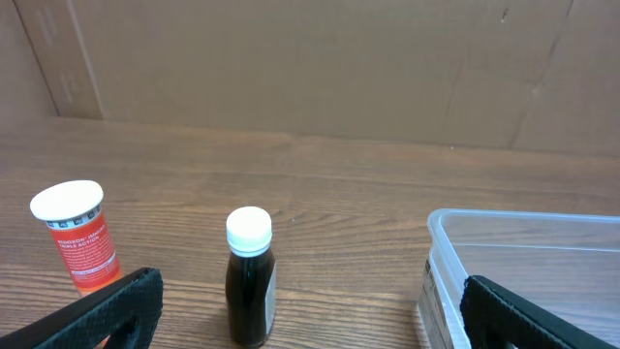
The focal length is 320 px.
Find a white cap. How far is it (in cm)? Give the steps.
Pixel: (249, 231)
Edge pixels: (249, 206), (249, 256)
Size in the image = 256 − 206 = 50 px
Real size ≈ 3.3 cm
Depth = focal length × real size ÷ size in the image = 320 × 3.3 ÷ 50 = 21.1 cm
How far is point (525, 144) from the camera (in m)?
0.610
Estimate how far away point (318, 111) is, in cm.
58.9
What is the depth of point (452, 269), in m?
0.202
